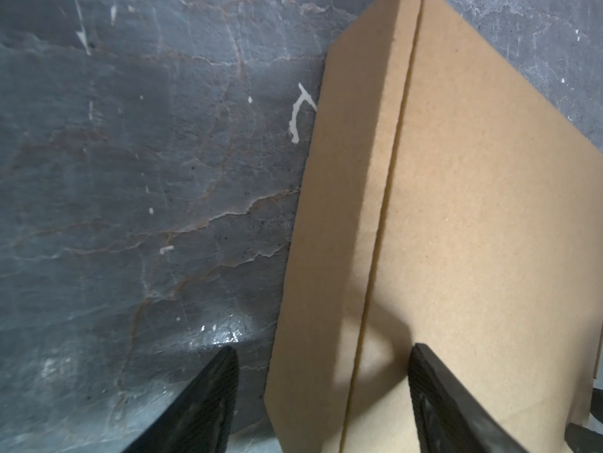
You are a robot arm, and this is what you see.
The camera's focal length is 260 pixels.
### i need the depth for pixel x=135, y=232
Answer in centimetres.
10.1 centimetres

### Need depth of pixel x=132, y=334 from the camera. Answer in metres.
0.105 metres

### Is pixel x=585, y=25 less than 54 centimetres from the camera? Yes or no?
yes

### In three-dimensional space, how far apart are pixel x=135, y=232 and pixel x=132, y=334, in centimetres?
3.6 centimetres

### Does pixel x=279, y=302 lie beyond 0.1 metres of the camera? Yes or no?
yes

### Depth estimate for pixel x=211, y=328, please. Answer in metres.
0.116 metres

